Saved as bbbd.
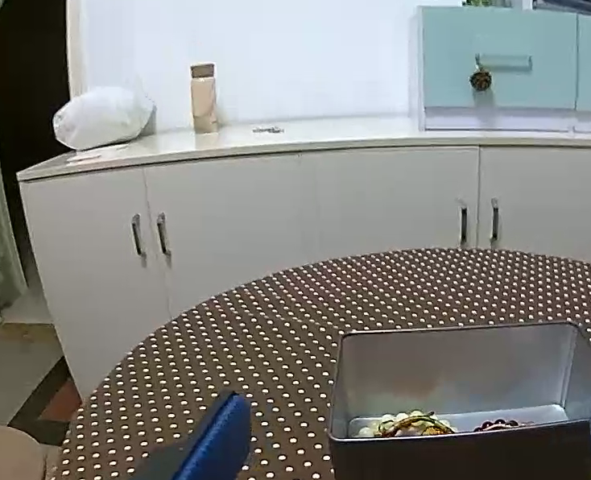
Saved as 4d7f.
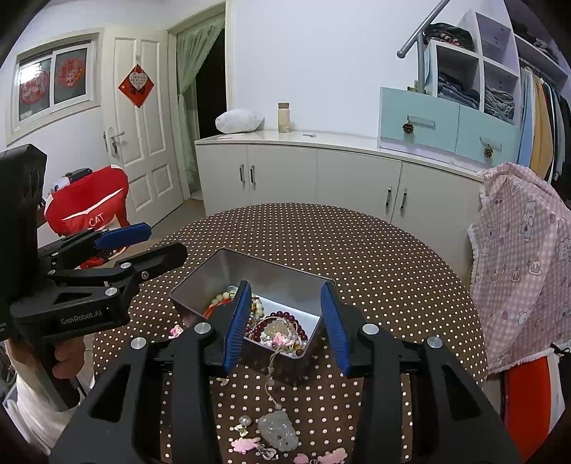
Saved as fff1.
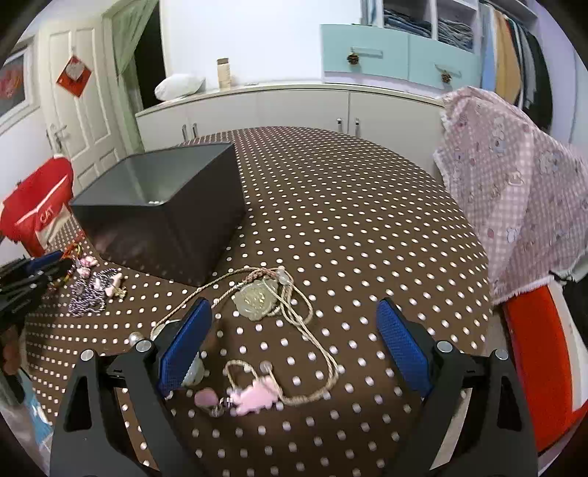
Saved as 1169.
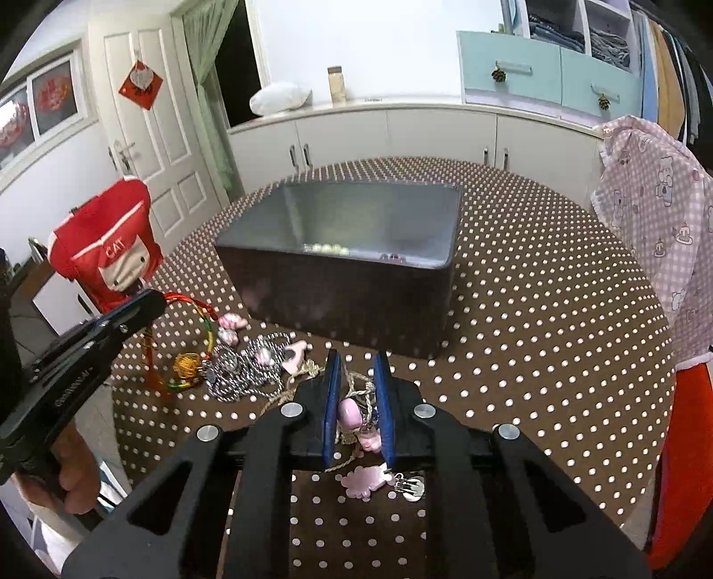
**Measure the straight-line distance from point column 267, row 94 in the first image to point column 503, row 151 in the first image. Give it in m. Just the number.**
0.76

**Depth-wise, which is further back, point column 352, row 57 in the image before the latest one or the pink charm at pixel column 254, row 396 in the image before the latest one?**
point column 352, row 57 in the image before the latest one

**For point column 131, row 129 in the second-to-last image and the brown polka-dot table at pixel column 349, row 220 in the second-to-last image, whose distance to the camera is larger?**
point column 131, row 129 in the second-to-last image

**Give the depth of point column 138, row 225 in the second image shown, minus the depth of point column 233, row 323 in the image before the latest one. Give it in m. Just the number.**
0.05

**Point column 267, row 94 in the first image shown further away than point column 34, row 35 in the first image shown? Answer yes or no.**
No.

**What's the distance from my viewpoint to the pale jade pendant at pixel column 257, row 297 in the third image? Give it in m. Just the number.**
0.14

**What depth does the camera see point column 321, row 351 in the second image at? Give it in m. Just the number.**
0.21

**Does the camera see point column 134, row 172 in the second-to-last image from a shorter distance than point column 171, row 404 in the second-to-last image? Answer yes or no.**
No.

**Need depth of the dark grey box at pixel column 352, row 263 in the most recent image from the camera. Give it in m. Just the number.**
0.12

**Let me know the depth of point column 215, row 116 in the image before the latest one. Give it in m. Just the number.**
0.89

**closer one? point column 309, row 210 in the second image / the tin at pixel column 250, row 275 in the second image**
tin at pixel column 250, row 275 in the second image

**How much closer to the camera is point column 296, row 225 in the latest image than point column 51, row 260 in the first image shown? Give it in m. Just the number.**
1.06

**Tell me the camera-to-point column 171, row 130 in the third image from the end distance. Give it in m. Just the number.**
1.85

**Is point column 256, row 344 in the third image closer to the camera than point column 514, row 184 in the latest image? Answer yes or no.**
Yes.

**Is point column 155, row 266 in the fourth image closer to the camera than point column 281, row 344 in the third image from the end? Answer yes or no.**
No.

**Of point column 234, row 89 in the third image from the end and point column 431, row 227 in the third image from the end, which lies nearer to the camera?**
point column 431, row 227 in the third image from the end

